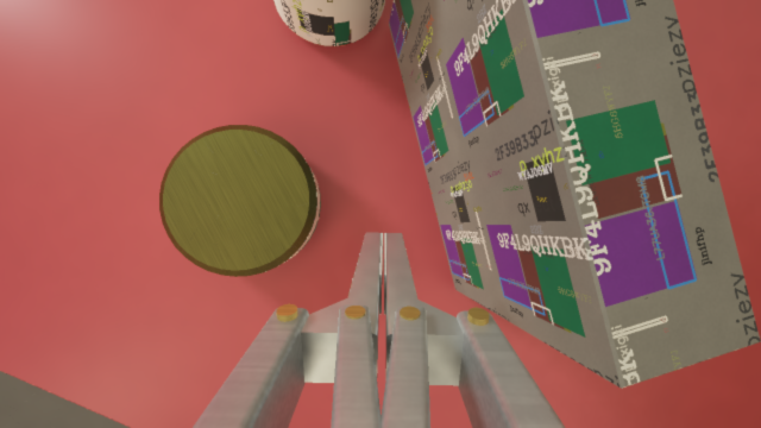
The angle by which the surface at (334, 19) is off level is 90 degrees.
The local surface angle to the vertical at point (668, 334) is 90 degrees.
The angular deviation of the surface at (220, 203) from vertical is 90 degrees.
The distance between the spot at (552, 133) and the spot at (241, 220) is 0.154 m.
